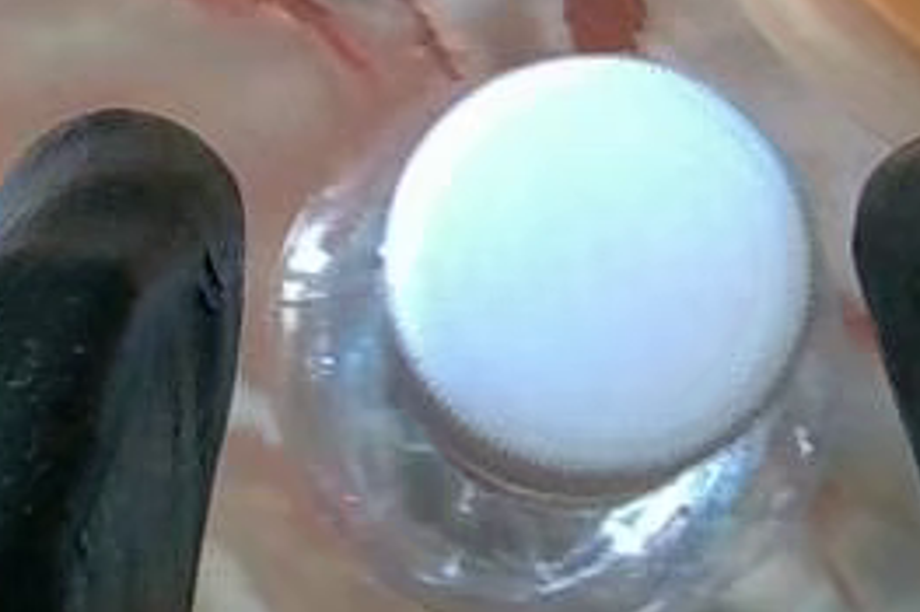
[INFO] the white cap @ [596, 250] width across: 1.0 inches
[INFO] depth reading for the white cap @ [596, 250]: 3.4 inches
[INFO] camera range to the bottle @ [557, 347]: 3.4 inches
